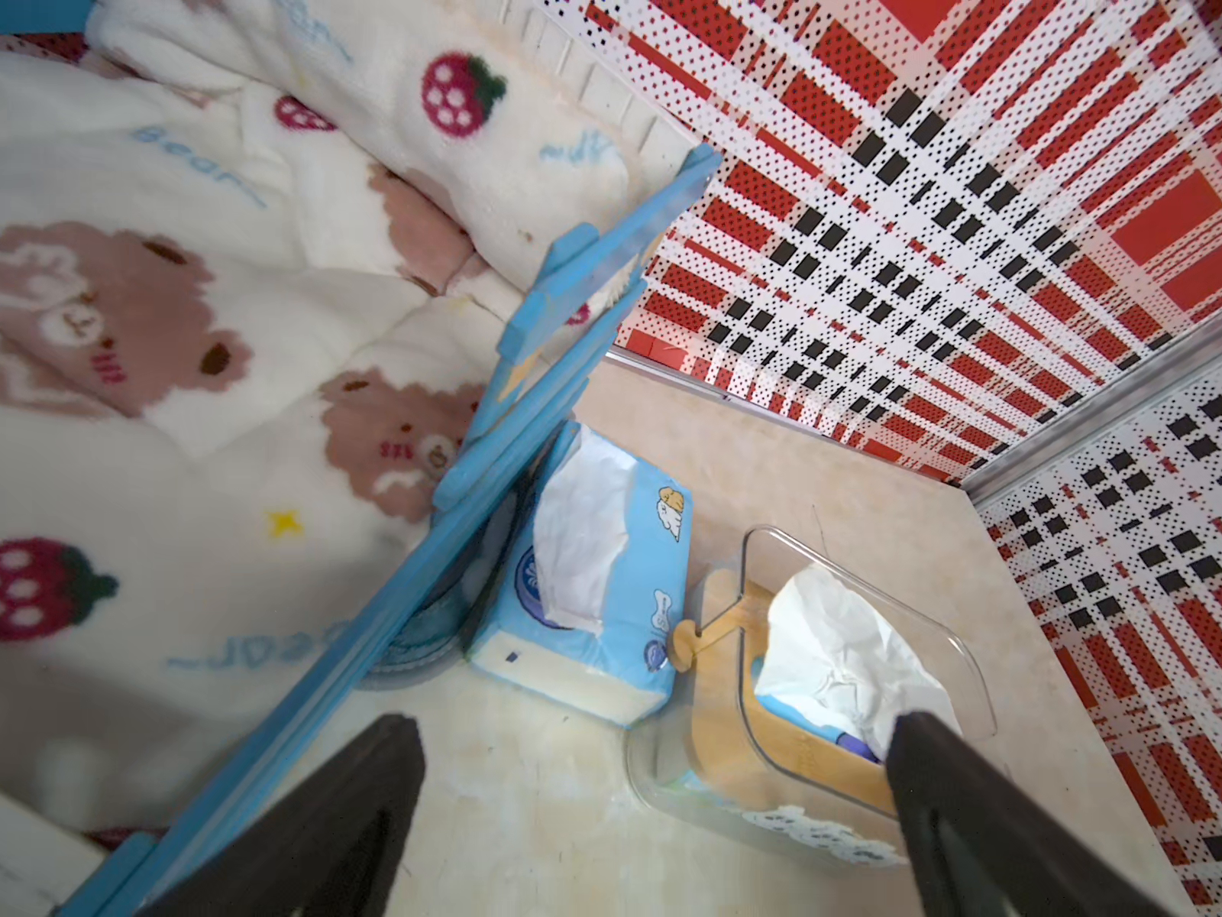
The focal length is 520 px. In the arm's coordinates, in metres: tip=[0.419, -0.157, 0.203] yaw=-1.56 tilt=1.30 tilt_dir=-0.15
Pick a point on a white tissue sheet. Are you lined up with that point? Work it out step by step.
White tissue sheet: at (843, 666)
Where the gripper would land if it went straight down: (415, 887)
Error right in the picture ≈ 0.179 m
Error up in the picture ≈ 0.091 m
Picture right, in the arm's axes = (cos(yaw), sin(yaw)) = (cos(-1.56), sin(-1.56)) = (0.011, -1.000)
Picture up, in the arm's axes = (-sin(yaw), cos(yaw)) = (1.000, 0.011)
Move = error right · picture right + error up · picture up = 0.179 · (0.011, -1.000) + 0.091 · (1.000, 0.011) = (0.093, -0.178) m
New position = tip + move = (0.419, -0.157) + (0.093, -0.178) = (0.512, -0.335) m
Length of the move = √(0.093² + (-0.178)²) = 0.201 m
Lined up (within 0.02 m)? 0.201 ≥ 0.02, so no
